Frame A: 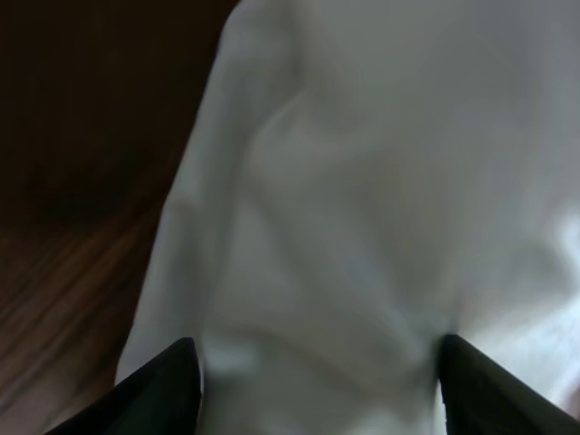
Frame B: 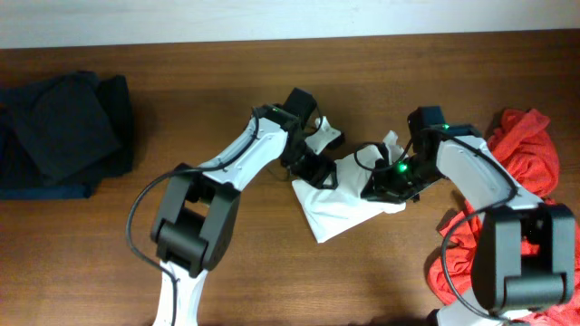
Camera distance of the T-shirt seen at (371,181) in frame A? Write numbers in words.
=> thirteen centimetres
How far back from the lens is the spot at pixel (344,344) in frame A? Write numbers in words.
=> thirteen centimetres
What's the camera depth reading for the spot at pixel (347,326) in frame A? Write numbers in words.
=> thirteen centimetres
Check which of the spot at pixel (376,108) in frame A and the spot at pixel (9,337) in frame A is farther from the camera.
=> the spot at pixel (376,108) in frame A
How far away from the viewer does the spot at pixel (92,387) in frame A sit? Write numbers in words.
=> twelve centimetres
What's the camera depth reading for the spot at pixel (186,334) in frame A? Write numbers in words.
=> twelve centimetres
